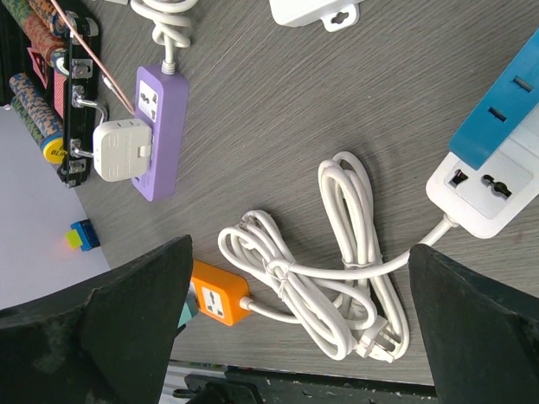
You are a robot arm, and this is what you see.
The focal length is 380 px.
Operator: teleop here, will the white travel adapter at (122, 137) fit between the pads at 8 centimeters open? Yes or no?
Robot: Yes
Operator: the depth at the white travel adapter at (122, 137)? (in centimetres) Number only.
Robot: 37.9
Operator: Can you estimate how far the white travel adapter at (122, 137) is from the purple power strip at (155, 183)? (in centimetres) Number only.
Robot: 7.6
